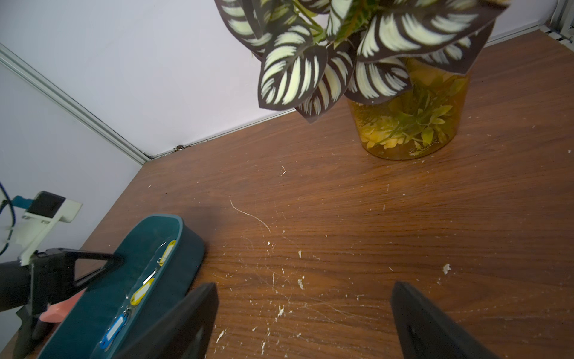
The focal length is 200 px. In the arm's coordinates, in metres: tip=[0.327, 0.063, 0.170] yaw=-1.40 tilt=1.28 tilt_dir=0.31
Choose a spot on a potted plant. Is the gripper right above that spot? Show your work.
Potted plant: at (393, 53)
Spot straight below the gripper: (370, 348)
Gap right in the picture ≈ 0.070 m
Gap up in the picture ≈ 0.083 m
Picture right, in the arm's axes = (cos(yaw), sin(yaw)) = (cos(-1.40), sin(-1.40)) = (0.170, -0.985)
Picture up, in the arm's axes = (-sin(yaw), cos(yaw)) = (0.985, 0.170)
Move = gap right × picture right + gap up × picture up = 0.070 × (0.170, -0.985) + 0.083 × (0.985, 0.170) = (0.094, -0.055) m
Target = tip + move = (0.327, 0.063) + (0.094, -0.055) = (0.421, 0.008) m
Distance to move = √(0.094² + (-0.055)²) = 0.109 m
Lined up (within 0.02 m)? 0.109 ≥ 0.02, so no
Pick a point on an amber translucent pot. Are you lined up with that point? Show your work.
Amber translucent pot: at (409, 126)
Spot straight below the gripper: (370, 348)
Gap right in the picture ≈ 0.110 m
Gap up in the picture ≈ 0.197 m
Picture right, in the arm's axes = (cos(yaw), sin(yaw)) = (cos(-1.40), sin(-1.40)) = (0.170, -0.985)
Picture up, in the arm's axes = (-sin(yaw), cos(yaw)) = (0.985, 0.170)
Move = gap right × picture right + gap up × picture up = 0.110 × (0.170, -0.985) + 0.197 × (0.985, 0.170) = (0.213, -0.075) m
Target = tip + move = (0.327, 0.063) + (0.213, -0.075) = (0.540, -0.012) m
Distance to move = √(0.213² + (-0.075)²) = 0.226 m
Lined up (within 0.02 m)? 0.226 ≥ 0.02, so no
